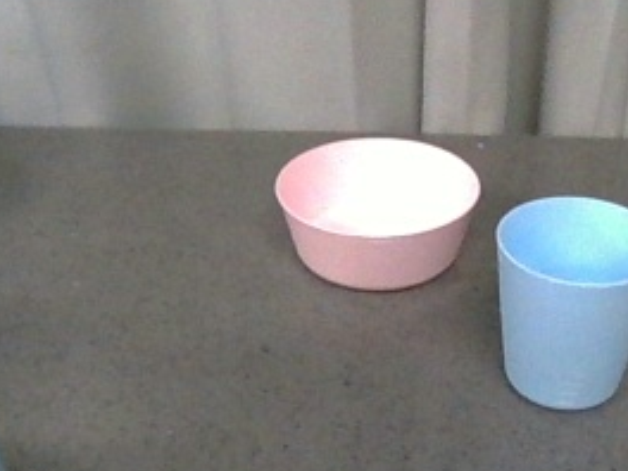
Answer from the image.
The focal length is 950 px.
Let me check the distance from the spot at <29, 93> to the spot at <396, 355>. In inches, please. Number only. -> 16.6
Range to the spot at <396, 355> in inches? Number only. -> 19.9
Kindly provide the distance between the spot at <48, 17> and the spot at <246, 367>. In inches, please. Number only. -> 14.5
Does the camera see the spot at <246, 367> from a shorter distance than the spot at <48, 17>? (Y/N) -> Y
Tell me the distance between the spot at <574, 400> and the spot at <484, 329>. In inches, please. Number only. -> 3.2
